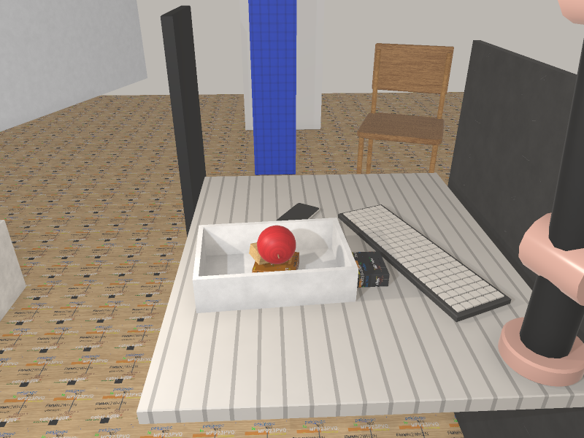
> The box located at (371, 269) — depth (centimetres)? Round it. Say it as you would aloud.
ninety-four centimetres
> How far is the keyboard located at (425, 263) from where the picture was taken (centimetres)? Round it. Say it as you would aloud.
ninety-eight centimetres
> Which of these two is further from the camera: the spot at pixel (141, 266), the spot at pixel (390, 260)?
the spot at pixel (141, 266)
> Looking at this photo, what's the depth of the spot at pixel (268, 239) (centimetres)? Round it. Say it as you would aloud.
eighty-eight centimetres
> Kindly provide the distance between the keyboard located at (425, 263) and the box located at (371, 269). Give it in centimetres. Round it. Say it as you would aloud.
thirteen centimetres
